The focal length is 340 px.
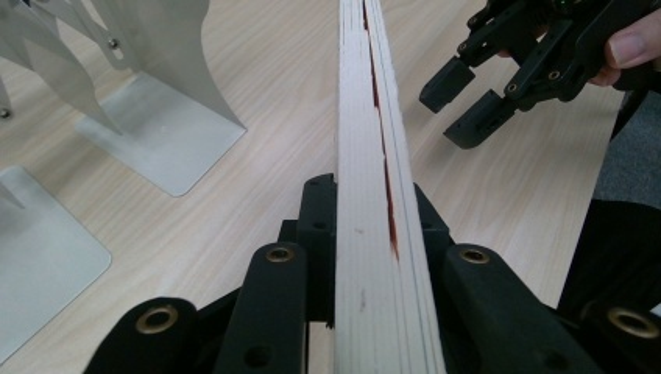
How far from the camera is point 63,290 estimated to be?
229 mm

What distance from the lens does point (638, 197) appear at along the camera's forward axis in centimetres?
100.2

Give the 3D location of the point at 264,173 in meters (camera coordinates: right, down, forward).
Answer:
(-0.055, -0.011, 0.279)

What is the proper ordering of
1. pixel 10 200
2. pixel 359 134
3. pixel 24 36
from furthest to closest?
pixel 10 200, pixel 24 36, pixel 359 134

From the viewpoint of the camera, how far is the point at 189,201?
0.870ft

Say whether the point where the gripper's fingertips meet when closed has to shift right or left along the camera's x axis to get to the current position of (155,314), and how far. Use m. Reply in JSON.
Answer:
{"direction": "left", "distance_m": 0.042}

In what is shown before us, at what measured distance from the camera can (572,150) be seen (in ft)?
0.967

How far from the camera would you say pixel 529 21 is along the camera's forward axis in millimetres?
224

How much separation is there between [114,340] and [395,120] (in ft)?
0.275

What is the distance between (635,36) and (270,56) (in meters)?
0.288

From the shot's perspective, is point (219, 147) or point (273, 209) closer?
point (273, 209)

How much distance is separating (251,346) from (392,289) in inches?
1.15

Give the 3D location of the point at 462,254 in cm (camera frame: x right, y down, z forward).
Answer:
(2.9, 1.5, 7.5)

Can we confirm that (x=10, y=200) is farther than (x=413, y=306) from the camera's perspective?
Yes

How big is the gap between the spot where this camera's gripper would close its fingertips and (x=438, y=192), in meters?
0.177

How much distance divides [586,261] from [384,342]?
0.308 meters

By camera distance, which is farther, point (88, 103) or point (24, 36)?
point (88, 103)

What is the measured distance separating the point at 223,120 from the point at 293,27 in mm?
148

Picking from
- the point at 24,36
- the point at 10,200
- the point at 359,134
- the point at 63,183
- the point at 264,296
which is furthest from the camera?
the point at 63,183

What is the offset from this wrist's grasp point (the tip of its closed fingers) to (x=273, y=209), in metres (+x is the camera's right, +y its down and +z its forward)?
(-0.054, 0.010, 0.150)

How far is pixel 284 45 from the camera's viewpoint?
0.360 m

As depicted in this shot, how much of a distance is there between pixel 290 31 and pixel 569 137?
29.7cm

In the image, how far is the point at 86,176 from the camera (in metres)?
0.275

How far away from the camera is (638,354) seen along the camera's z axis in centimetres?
5.3

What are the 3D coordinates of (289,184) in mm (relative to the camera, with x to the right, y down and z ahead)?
(-34, -2, 275)

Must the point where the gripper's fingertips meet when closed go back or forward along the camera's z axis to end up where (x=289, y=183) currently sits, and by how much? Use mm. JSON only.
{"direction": "forward", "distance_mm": 162}

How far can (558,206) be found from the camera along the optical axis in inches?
10.52
